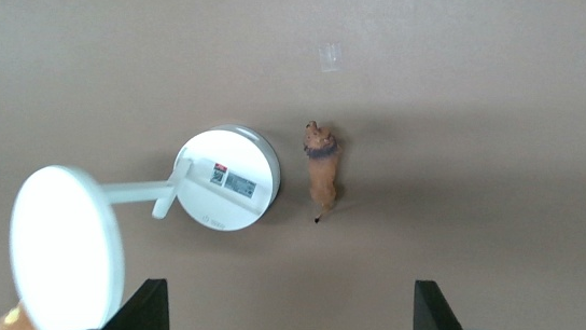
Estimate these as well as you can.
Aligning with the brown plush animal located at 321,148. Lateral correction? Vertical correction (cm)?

right by 1.2 centimetres, up by 2.6 centimetres

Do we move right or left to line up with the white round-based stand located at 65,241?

left

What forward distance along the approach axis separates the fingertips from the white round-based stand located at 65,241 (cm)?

approximately 10.0 centimetres

